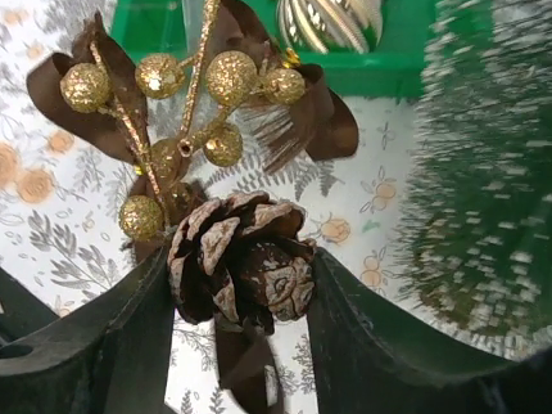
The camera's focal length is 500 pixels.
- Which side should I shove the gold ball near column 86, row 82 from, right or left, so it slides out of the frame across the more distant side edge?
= left
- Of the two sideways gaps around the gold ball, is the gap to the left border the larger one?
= no
